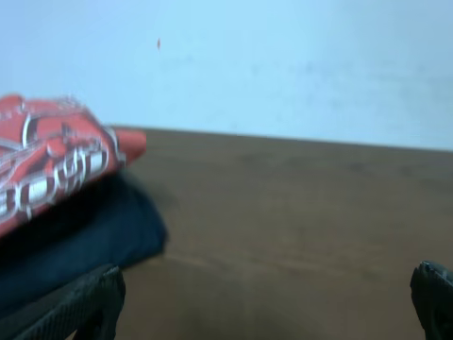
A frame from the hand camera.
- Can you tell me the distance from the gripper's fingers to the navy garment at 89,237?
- Something like 25.5 cm.
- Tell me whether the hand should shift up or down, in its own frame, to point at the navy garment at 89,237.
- You'd move down.
